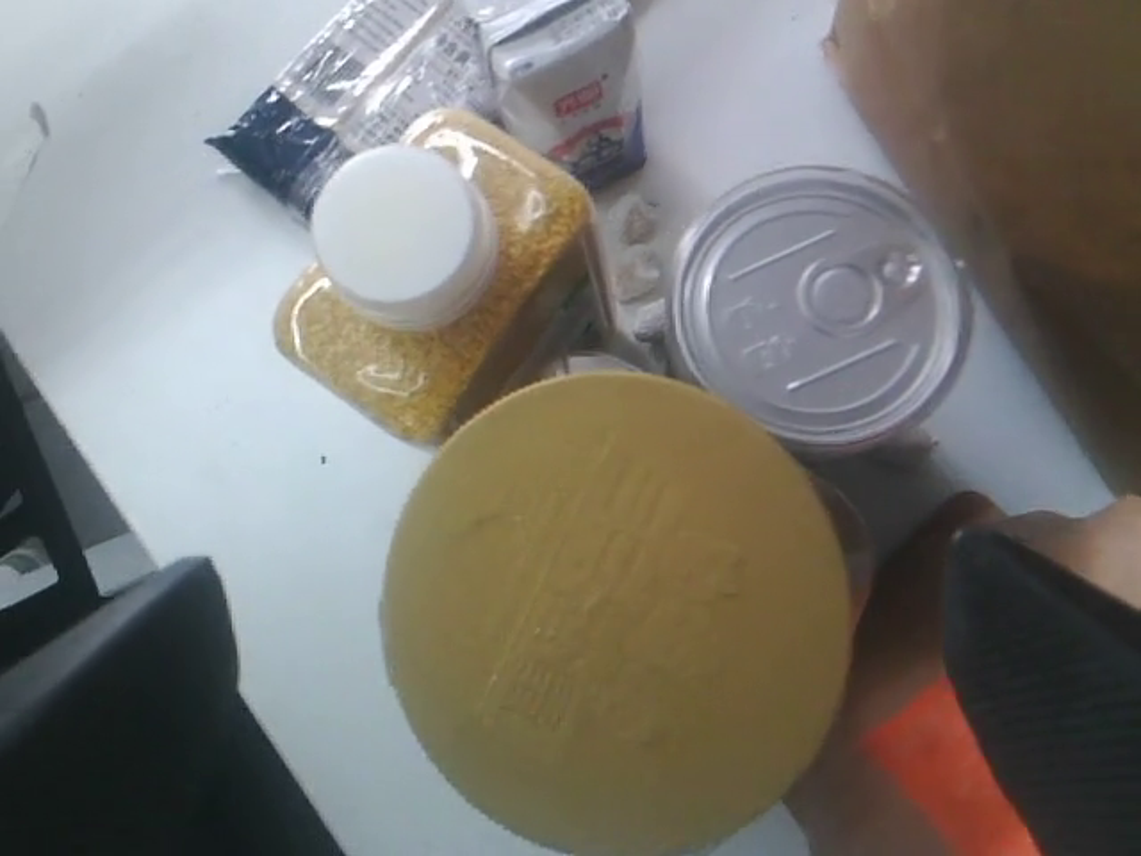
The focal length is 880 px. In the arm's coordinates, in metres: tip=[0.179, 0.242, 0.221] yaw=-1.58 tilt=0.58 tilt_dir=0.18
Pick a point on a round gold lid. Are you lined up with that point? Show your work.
Round gold lid: at (615, 605)
Where the gripper would land: (603, 620)
Gap right in the picture ≈ 0.002 m
Gap up in the picture ≈ 0.003 m
Picture right, in the arm's axes = (cos(yaw), sin(yaw)) = (cos(-1.58), sin(-1.58)) = (-0.009, -1.000)
Picture up, in the arm's axes = (-sin(yaw), cos(yaw)) = (1.000, -0.009)
Move = gap right × picture right + gap up × picture up = 0.002 × (-0.009, -1.000) + 0.003 × (1.000, -0.009) = (0.003, -0.002) m
Goal = tip + move = (0.179, 0.242) + (0.003, -0.002) = (0.182, 0.240) m
Length of the move = √(0.003² + (-0.002)²) = 0.004 m
Lined up (within 0.02 m)? 0.004 < 0.02, so yes
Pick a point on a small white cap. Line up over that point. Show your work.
Small white cap: at (405, 236)
Where the gripper would land: (603, 620)
Gap right in the picture ≈ -0.044 m
Gap up in the picture ≈ 0.081 m
Picture right, in the arm's axes = (cos(yaw), sin(yaw)) = (cos(-1.58), sin(-1.58)) = (-0.009, -1.000)
Picture up, in the arm's axes = (-sin(yaw), cos(yaw)) = (1.000, -0.009)
Move = gap right × picture right + gap up × picture up = -0.044 × (-0.009, -1.000) + 0.081 × (1.000, -0.009) = (0.081, 0.043) m
Goal = tip + move = (0.179, 0.242) + (0.081, 0.043) = (0.260, 0.285) m
Length of the move = √(0.081² + 0.043²) = 0.092 m
Lined up to begin with (within 0.02 m)? 0.092 ≥ 0.02, so no
